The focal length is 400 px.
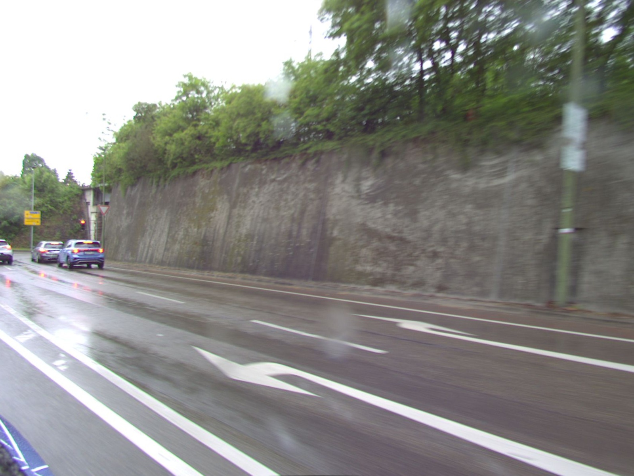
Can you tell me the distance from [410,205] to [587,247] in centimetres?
424

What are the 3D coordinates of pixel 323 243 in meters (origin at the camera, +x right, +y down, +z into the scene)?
(0.23, 0.18, 12.85)

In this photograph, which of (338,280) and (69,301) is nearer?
(69,301)

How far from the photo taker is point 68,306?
9.12 m

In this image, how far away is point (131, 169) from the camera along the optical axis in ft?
90.7

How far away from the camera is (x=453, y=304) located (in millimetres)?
8842

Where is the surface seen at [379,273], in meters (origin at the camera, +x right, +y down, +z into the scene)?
(1.75, 0.96, 11.00)

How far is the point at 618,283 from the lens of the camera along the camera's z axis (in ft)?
23.4

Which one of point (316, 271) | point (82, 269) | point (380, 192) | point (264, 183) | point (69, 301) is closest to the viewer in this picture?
point (69, 301)

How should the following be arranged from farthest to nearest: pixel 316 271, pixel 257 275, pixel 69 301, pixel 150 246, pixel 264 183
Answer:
pixel 150 246, pixel 264 183, pixel 257 275, pixel 316 271, pixel 69 301

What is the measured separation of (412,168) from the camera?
1099cm

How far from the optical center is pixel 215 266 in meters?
17.4

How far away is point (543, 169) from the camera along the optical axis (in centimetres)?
850

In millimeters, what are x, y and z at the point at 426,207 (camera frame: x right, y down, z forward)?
(2880, -782, 10365)

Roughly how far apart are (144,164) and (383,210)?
20.2 m

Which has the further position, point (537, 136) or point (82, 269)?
point (82, 269)

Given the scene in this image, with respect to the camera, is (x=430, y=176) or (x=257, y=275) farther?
(x=257, y=275)

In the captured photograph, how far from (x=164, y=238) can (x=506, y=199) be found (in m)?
18.3

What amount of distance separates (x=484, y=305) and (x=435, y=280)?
5.10 feet

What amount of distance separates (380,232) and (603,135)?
18.1ft

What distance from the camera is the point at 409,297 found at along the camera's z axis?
9710mm

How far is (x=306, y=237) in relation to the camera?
13.6m

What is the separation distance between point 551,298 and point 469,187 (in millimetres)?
3100
